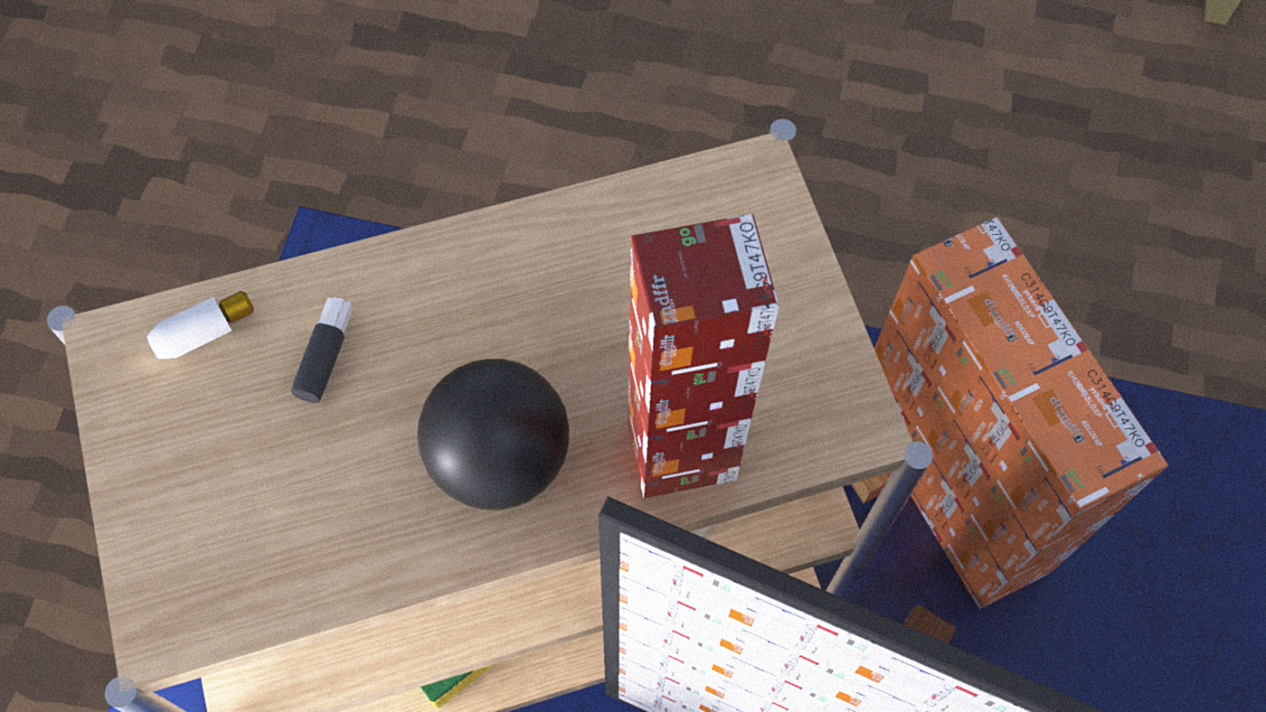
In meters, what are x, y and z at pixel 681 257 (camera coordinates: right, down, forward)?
(0.017, -0.034, 0.476)

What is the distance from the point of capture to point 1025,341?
77.1cm

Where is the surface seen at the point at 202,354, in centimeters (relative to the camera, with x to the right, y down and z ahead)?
(-20.6, -0.1, 66.2)

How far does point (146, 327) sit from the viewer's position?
0.667 m

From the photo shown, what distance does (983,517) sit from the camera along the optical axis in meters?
0.860

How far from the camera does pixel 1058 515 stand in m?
0.759

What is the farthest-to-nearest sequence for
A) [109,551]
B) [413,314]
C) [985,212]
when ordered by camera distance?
1. [985,212]
2. [413,314]
3. [109,551]

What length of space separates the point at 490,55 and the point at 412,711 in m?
1.474

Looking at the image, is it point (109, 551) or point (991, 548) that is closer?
point (109, 551)

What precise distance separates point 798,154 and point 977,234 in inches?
52.78

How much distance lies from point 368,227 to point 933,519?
1.533ft

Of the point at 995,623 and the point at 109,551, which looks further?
the point at 995,623

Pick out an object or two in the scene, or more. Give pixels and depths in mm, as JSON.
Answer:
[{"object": "box", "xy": [1006, 414], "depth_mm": 767}]

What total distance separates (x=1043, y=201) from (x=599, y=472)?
160.6 centimetres

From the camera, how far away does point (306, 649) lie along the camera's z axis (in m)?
0.755

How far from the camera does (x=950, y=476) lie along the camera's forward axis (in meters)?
0.882

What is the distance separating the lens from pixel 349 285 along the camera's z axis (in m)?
0.678

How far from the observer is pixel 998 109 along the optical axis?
215.2 centimetres
